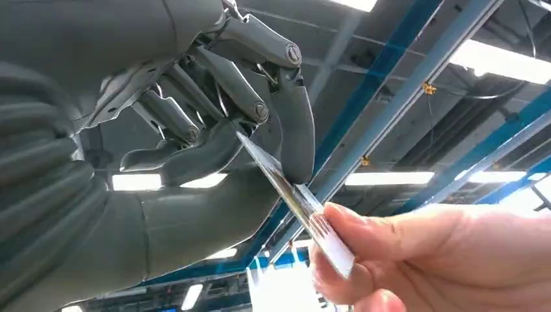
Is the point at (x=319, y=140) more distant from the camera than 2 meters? yes
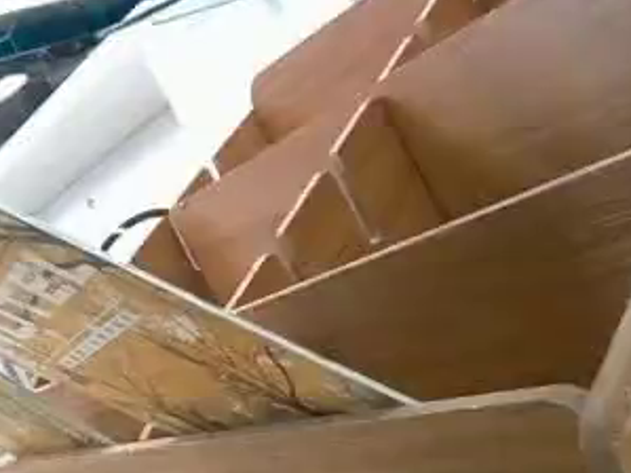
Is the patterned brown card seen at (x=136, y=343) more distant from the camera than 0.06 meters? yes
